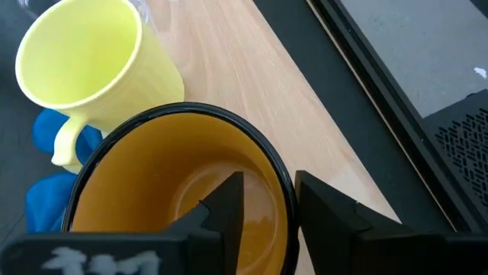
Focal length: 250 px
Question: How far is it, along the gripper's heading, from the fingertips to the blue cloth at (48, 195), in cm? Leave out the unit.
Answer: 13.5

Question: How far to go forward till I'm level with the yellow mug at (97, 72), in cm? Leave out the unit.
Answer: 11.3

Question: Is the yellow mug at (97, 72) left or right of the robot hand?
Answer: left

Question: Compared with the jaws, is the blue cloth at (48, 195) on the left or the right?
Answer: left

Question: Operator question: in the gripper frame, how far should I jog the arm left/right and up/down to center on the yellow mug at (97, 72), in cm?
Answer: 13.4 left, 3.5 up

